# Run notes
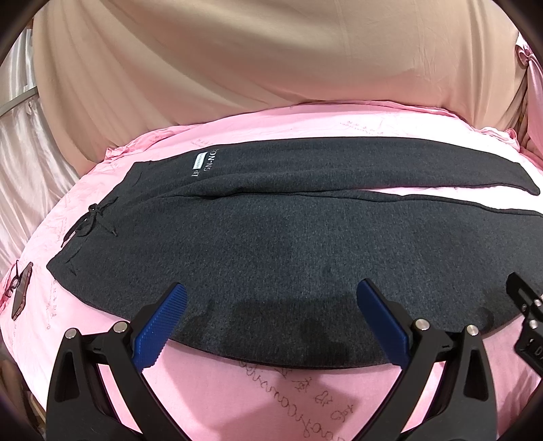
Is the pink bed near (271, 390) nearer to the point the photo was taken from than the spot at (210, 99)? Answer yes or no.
Yes.

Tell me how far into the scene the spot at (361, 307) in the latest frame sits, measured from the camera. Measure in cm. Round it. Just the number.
11

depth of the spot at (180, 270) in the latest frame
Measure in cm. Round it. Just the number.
18

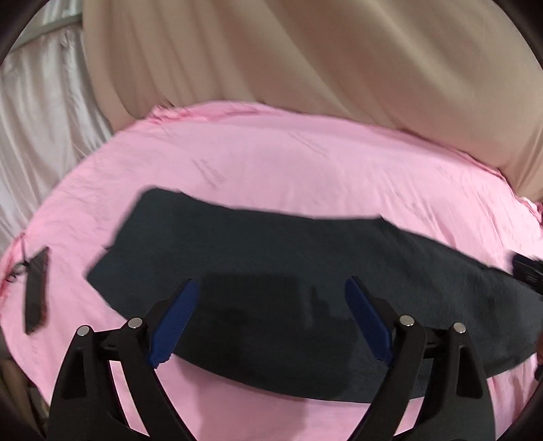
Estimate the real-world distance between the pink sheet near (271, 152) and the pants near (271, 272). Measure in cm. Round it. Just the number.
24

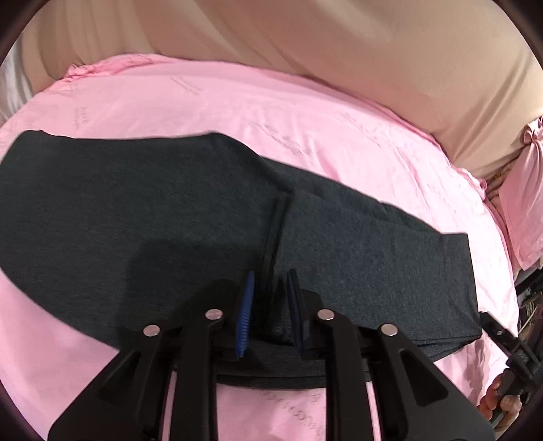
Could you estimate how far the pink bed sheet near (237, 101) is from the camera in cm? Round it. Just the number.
30

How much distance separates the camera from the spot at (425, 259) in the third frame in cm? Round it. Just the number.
18

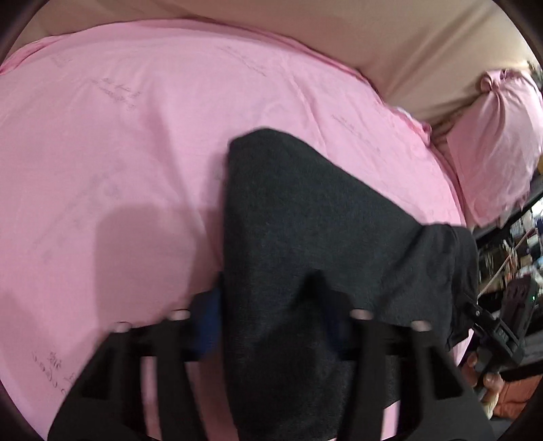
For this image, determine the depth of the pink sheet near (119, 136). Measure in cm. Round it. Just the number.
13

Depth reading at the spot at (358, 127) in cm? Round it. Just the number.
29

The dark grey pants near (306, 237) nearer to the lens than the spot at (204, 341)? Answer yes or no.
No.

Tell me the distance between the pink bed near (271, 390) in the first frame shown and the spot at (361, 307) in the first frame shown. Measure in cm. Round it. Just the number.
8

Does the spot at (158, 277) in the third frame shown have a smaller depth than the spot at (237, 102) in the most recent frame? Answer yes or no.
Yes.

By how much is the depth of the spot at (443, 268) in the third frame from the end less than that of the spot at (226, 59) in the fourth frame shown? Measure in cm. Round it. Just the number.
5

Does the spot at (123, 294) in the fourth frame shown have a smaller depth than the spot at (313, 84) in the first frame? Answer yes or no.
Yes.

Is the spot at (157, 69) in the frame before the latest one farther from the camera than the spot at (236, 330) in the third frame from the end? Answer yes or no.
Yes.

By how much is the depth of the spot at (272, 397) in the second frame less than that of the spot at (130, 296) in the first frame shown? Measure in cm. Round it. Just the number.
3

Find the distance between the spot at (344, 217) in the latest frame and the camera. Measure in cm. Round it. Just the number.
14

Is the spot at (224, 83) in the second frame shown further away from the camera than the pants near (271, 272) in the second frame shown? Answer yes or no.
Yes.

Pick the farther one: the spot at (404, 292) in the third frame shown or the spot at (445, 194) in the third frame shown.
spot at (445, 194) in the third frame shown

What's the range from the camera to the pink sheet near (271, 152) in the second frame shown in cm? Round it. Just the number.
37

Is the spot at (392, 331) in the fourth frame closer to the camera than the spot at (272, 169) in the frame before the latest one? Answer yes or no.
Yes.

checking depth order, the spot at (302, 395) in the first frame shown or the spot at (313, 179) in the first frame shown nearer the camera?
spot at (302, 395) in the first frame shown

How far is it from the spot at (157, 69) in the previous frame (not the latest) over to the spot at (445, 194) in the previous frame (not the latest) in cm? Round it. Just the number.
67

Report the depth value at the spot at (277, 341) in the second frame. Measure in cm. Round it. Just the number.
15

